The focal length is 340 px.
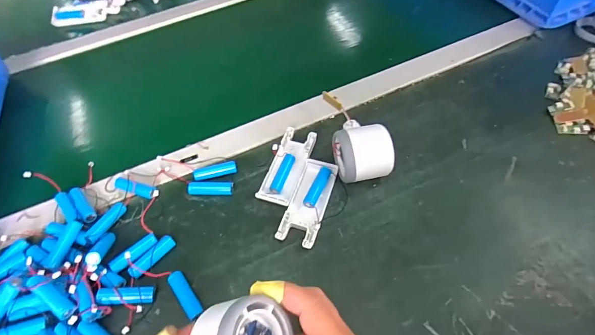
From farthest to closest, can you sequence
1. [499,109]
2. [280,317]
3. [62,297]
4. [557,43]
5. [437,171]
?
[557,43], [499,109], [437,171], [62,297], [280,317]

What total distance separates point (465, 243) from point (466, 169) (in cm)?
9.5

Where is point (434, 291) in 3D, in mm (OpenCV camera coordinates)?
(127, 116, 326)

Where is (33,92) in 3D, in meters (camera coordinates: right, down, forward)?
(-0.459, -0.129, 0.581)

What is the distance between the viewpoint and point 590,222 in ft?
1.161

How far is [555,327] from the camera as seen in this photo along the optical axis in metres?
0.301

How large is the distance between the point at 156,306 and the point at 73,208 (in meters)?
0.152

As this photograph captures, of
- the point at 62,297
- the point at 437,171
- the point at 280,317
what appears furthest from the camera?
the point at 437,171

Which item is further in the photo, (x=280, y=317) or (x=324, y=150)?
(x=324, y=150)

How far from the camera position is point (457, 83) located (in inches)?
18.95

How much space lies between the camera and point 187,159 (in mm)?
429

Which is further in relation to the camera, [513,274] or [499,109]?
[499,109]

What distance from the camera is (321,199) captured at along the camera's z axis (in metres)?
0.385

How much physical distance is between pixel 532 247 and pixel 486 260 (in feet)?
0.156

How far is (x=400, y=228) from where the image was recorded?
36.4cm

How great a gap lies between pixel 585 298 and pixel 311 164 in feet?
0.927

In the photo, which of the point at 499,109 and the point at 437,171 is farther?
the point at 499,109

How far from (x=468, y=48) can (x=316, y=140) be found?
279mm

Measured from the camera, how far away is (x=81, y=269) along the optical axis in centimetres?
32.3

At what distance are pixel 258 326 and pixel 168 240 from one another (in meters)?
0.167

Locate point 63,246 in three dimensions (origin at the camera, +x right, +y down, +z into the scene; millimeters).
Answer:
(-239, 80, 343)

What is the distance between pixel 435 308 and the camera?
1.042 ft

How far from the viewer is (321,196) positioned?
0.386 m
